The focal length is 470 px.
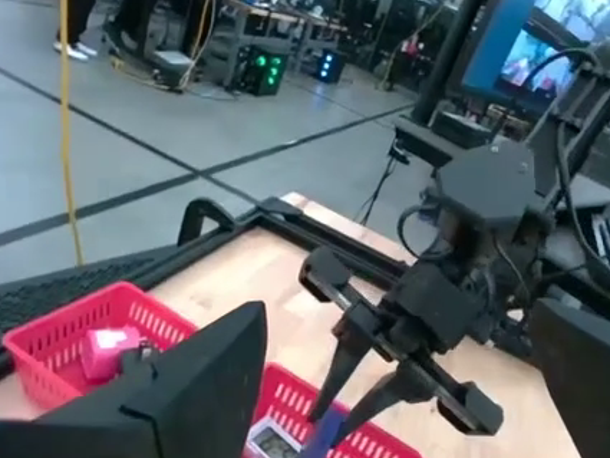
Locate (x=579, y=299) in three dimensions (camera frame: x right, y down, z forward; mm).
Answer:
(525, 135, 836)

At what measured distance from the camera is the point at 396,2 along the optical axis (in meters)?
5.214

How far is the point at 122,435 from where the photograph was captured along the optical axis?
2.18 inches

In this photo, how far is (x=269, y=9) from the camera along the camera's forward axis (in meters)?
4.581

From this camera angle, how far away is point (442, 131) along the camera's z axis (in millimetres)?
1109

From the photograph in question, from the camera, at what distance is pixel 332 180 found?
11.313 ft

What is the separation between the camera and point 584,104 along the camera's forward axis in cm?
41.4

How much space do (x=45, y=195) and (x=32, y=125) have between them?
767 mm

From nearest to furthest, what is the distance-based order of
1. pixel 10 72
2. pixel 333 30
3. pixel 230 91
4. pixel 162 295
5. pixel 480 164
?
1. pixel 480 164
2. pixel 162 295
3. pixel 10 72
4. pixel 230 91
5. pixel 333 30

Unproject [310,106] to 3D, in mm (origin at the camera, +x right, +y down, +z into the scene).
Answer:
(75, -1342, 5150)

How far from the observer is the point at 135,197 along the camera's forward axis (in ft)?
7.865

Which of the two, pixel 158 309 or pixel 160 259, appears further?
pixel 160 259

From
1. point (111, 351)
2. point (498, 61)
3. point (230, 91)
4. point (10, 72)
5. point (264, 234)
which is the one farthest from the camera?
point (230, 91)

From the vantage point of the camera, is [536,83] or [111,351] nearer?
[111,351]

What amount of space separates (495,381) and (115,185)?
2247 millimetres

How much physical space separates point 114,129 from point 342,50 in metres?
3.356

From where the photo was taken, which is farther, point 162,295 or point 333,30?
point 333,30

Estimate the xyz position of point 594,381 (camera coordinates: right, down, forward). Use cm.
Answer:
(5.1, 2.7, 7.7)

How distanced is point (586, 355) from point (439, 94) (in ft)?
3.601

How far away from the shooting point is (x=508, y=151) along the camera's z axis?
33.1 cm

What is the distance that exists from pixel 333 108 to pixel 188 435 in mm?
5356

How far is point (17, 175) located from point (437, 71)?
198.0cm

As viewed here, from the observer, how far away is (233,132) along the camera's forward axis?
3.685m
